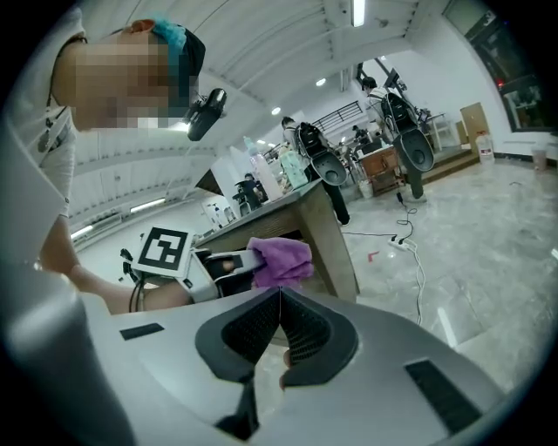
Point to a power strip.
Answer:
[404, 245]

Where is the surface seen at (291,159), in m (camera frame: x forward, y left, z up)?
(0.542, -0.053, 0.272)

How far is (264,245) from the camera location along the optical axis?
0.20 meters

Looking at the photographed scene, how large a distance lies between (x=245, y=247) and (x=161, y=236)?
0.21 metres

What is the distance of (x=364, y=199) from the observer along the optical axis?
225.5 cm

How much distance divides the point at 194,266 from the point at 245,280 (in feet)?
0.29

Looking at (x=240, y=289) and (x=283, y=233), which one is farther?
(x=283, y=233)

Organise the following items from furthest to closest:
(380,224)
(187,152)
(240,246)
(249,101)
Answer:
(187,152)
(249,101)
(380,224)
(240,246)

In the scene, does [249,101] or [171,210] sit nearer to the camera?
[249,101]

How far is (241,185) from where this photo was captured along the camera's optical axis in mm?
719

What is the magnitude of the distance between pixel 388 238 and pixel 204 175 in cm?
504.4

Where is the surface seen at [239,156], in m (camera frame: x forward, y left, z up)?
(3.498, 1.158, 1.908)

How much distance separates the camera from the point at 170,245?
0.12 metres

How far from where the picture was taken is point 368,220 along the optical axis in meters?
1.50

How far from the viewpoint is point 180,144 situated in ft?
7.51

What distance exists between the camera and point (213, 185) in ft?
15.64

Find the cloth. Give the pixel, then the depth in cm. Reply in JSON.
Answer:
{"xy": [282, 259], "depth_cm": 18.8}

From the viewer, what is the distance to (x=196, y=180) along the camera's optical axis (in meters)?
4.12

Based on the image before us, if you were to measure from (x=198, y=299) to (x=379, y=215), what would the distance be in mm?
1928

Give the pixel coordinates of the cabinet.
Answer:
(323,218)
